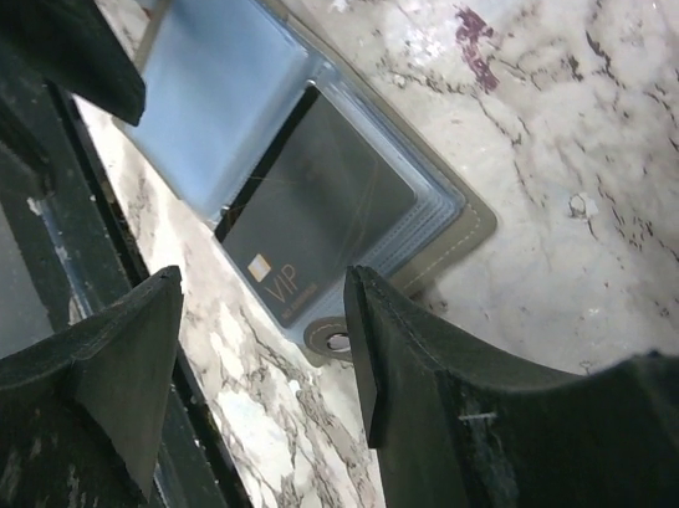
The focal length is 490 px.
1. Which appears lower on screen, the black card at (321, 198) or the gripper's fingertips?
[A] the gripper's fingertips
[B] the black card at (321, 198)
[A] the gripper's fingertips
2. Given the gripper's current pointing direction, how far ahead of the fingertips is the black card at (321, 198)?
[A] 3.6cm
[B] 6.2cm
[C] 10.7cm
[A] 3.6cm
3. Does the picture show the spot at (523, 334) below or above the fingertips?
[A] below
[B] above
[A] below
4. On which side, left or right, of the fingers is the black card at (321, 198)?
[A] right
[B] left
[A] right
